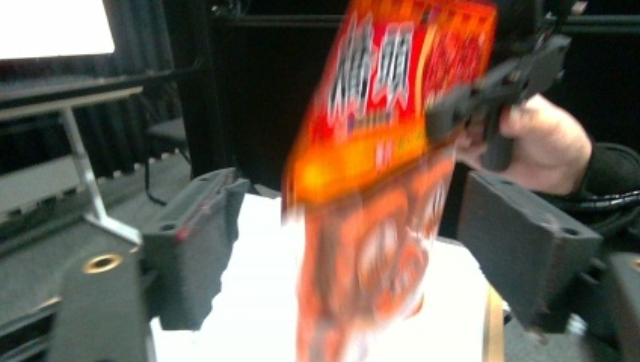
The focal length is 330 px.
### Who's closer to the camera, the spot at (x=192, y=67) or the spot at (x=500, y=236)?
the spot at (x=500, y=236)

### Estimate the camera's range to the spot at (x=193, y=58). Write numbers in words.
one hundred forty-two centimetres

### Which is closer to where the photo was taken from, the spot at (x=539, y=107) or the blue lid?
no blue lid in view

